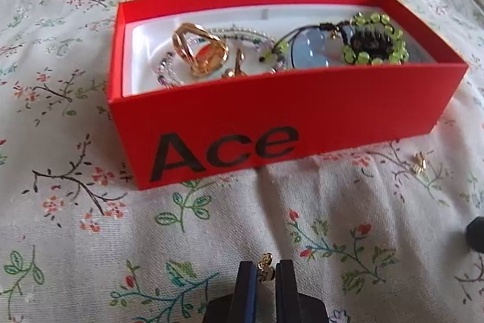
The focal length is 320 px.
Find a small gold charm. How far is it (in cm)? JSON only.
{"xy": [265, 267], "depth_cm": 12.9}
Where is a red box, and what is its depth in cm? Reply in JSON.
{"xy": [294, 113], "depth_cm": 13.9}
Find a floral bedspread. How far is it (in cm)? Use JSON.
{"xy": [49, 262], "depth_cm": 11.3}
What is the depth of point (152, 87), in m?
0.136
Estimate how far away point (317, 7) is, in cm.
18.5
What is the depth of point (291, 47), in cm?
15.5
